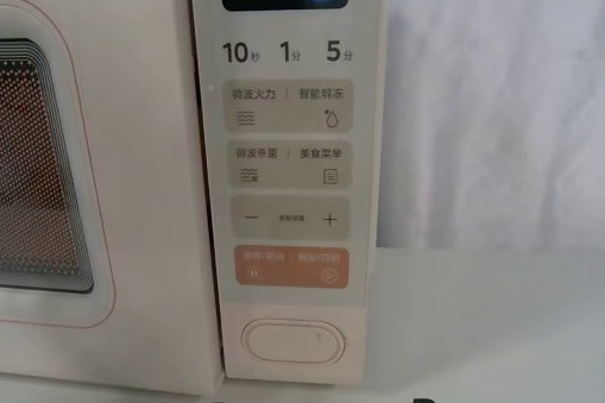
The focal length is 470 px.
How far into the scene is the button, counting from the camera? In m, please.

0.260 m.

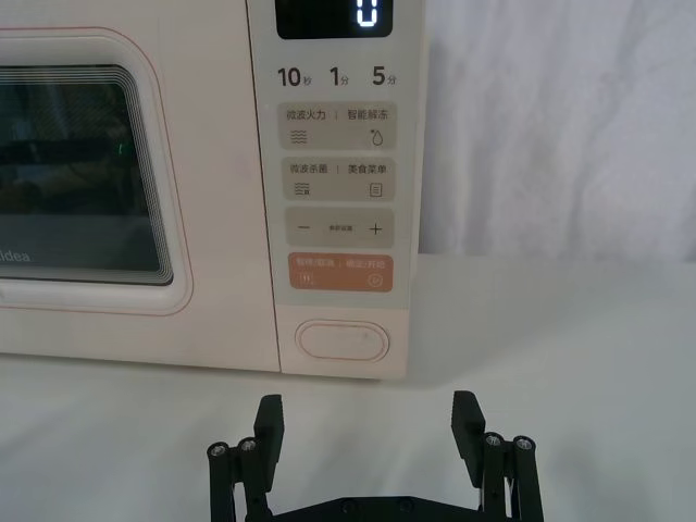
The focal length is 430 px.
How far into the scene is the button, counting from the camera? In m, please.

0.260 m.

